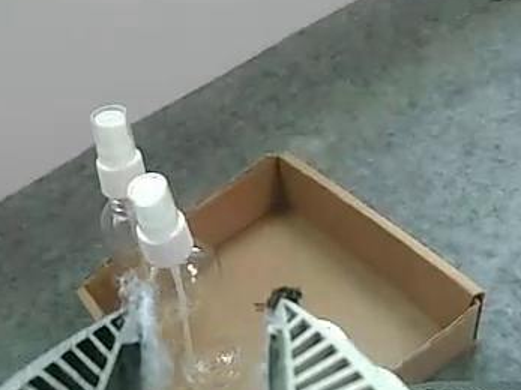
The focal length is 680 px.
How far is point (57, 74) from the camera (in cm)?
49.3
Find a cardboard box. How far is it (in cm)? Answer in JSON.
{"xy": [284, 227], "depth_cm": 42.5}
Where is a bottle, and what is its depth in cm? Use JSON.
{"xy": [120, 162], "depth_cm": 31.7}
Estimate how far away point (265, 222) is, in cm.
43.2
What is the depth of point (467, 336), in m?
0.33
